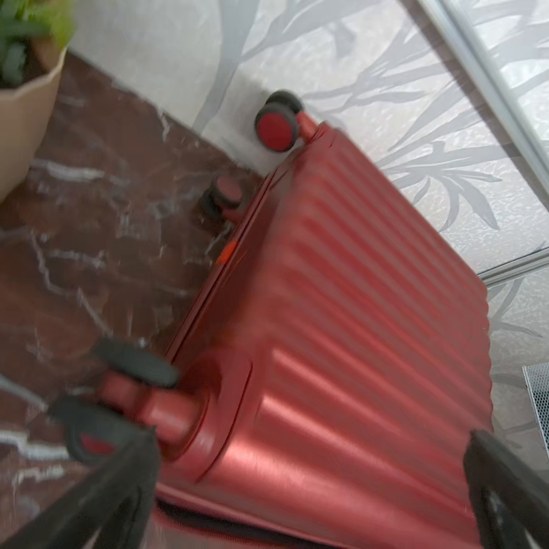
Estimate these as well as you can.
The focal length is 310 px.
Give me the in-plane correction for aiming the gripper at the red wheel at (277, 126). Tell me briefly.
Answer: 3.9 cm to the left and 6.8 cm up.
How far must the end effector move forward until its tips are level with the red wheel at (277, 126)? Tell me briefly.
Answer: 33.4 cm.
